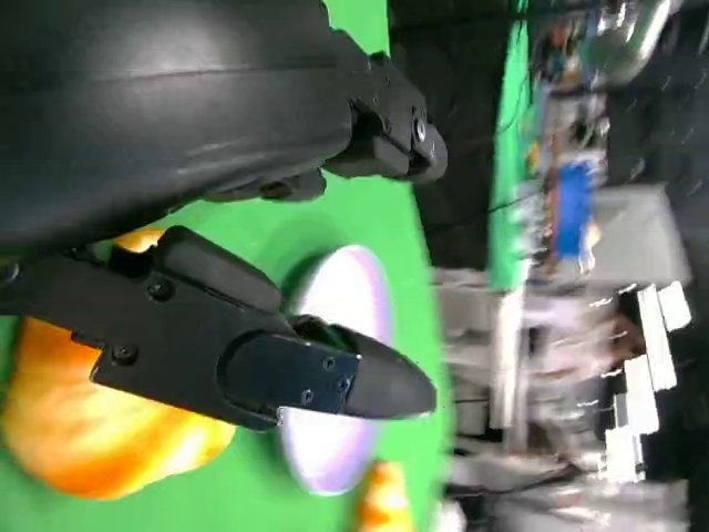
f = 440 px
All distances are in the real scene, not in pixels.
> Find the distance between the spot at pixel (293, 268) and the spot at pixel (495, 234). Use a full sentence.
The vector from the spot at pixel (293, 268) to the spot at pixel (495, 234) has a length of 84.1 cm.
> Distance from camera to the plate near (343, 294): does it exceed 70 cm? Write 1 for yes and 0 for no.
0
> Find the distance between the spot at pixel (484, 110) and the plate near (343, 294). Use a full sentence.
Measured point to point, the spot at pixel (484, 110) and the plate near (343, 294) are 67.7 cm apart.
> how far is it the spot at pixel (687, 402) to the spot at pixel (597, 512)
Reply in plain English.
Straight-line distance, the spot at pixel (687, 402) to the spot at pixel (597, 512): 213.0 cm.
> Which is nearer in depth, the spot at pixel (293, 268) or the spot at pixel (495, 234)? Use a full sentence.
From the camera's viewpoint, the closer of the spot at pixel (293, 268) and the spot at pixel (495, 234) is the spot at pixel (293, 268).
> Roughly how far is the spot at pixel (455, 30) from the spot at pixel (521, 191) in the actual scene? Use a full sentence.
The direct distance between the spot at pixel (455, 30) and the spot at pixel (521, 191) works out to 39.1 cm.
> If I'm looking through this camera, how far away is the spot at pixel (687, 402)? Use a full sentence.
Relative to the camera, the spot at pixel (687, 402) sits at a depth of 359.0 cm.
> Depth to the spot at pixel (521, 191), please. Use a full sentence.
The camera is separated from the spot at pixel (521, 191) by 100.7 cm.
